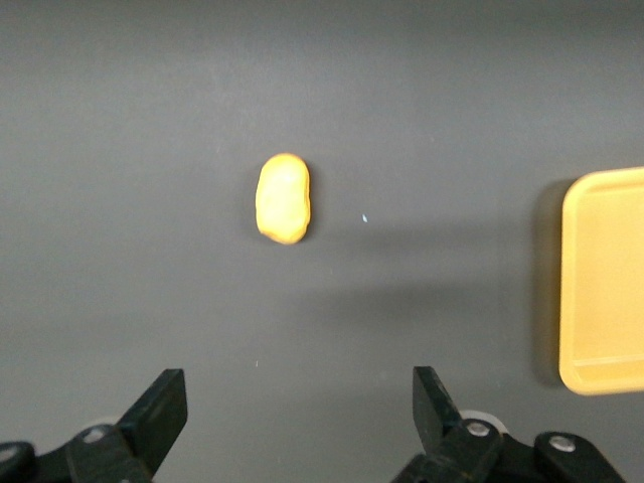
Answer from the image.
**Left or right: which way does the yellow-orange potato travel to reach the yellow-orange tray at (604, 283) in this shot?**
right

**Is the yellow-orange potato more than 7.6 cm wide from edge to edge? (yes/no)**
no

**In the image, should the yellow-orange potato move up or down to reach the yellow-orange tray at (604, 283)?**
down

